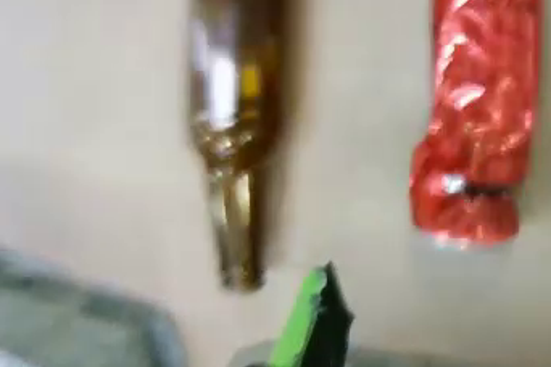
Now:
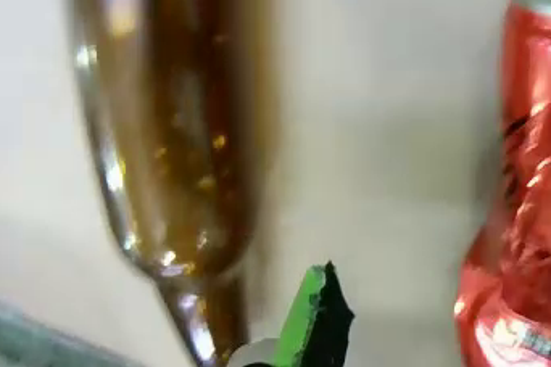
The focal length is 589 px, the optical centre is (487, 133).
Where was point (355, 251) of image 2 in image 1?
[343, 175]
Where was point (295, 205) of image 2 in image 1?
[307, 140]
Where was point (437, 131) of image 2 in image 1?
[398, 80]
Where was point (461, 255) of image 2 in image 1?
[413, 173]
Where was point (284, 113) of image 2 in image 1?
[306, 73]
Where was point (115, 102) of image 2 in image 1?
[215, 30]
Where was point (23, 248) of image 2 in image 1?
[91, 203]
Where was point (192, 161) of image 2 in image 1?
[252, 72]
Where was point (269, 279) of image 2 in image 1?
[282, 205]
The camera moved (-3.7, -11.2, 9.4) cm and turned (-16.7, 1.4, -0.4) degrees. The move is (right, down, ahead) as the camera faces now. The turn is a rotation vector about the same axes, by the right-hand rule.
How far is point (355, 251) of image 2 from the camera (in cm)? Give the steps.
Match in image 1: (343, 175)
Lens distortion: small
With the camera's turn undone = (343, 175) rotated by (16.7, -1.4, 0.4) degrees = (324, 0)
Disparity in y = 0 − 251 = -251 px
Pixels from centre = 0 − 133 = -133 px
Depth = (focal length × move down − pixels from centre × move ahead) ÷ disparity = (589 × (-11.2) − (-133) × 9.4) ÷ (-251) = (-6596.8 − (-1250.2)) ÷ (-251) = -5346.6 ÷ (-251) = 21.3 cm
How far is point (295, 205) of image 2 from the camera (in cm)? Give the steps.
Match in image 1: (307, 140)
Lens distortion: too large to triangulate
Depth ≈ 20.1 cm
